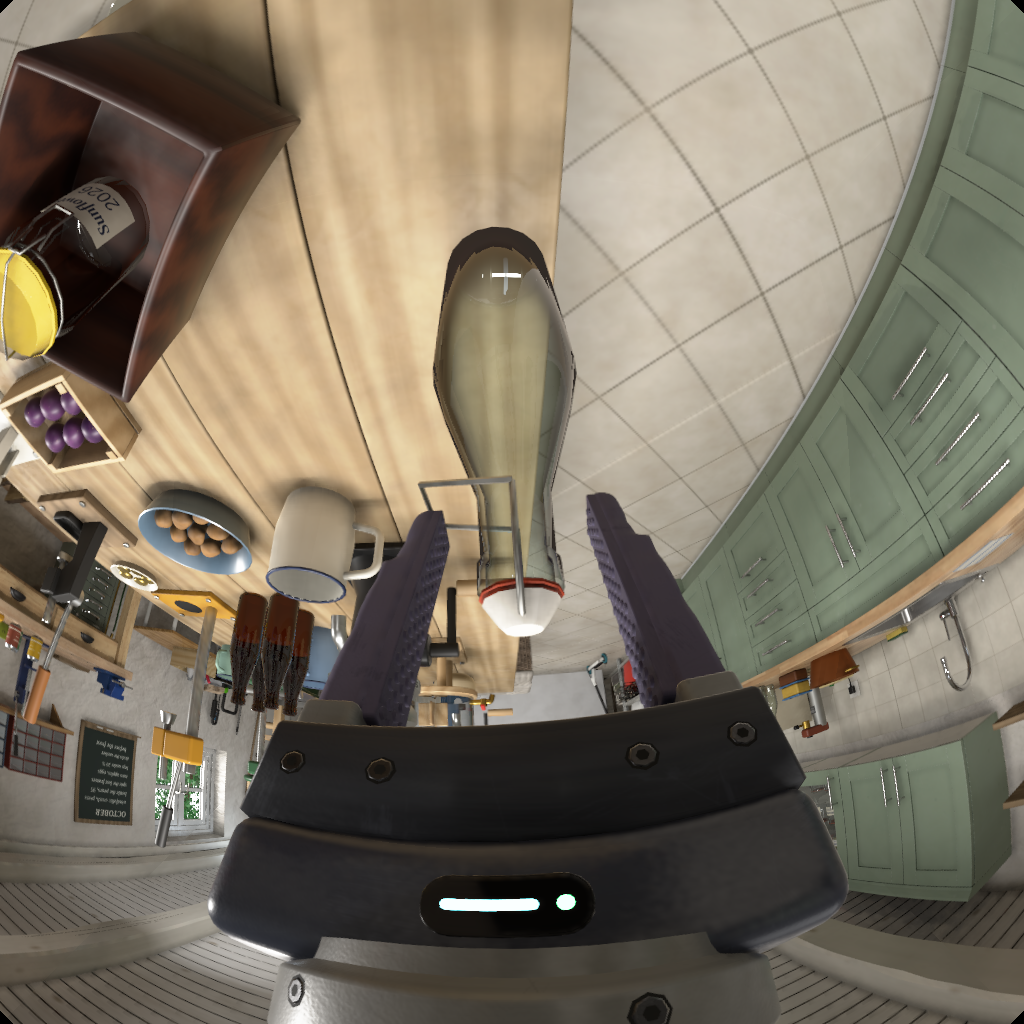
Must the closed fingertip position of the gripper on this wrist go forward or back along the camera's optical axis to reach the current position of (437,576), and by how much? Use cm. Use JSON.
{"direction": "back", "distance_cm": 2.6}

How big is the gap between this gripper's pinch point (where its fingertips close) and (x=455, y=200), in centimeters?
22.8

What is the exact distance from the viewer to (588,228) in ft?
3.048

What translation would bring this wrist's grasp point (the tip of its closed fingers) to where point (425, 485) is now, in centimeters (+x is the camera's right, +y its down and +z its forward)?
(-3.3, -1.3, -1.5)

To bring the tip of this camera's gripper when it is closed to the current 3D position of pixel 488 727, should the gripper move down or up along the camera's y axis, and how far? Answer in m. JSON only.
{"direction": "down", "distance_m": 0.029}

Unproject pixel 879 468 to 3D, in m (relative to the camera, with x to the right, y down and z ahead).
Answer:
(1.160, -0.137, 1.009)

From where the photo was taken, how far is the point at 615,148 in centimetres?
74.1

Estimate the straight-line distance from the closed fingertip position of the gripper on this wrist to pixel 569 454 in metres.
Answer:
1.543

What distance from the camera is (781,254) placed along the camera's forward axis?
94.1 cm

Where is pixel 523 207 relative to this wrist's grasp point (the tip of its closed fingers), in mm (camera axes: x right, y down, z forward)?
(6, -212, 76)

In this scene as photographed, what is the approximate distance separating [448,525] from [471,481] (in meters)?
0.033

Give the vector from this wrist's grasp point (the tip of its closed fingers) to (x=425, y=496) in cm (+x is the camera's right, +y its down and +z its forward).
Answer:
(-3.4, -0.9, -0.9)

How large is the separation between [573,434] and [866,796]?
198.8 centimetres

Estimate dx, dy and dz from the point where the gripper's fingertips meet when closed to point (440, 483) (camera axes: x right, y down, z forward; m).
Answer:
(-0.027, -0.014, -0.015)

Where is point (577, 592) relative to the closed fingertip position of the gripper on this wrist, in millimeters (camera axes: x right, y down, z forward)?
(439, 537, 2673)

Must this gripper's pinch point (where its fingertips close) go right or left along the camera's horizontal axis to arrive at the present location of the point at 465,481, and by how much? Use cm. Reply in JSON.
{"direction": "left", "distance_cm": 1.8}

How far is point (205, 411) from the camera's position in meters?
0.363

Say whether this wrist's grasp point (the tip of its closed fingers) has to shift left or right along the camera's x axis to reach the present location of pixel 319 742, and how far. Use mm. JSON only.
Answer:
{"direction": "left", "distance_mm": 32}

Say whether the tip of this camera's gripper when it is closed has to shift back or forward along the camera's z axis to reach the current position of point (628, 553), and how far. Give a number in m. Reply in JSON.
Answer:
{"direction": "back", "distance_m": 0.050}
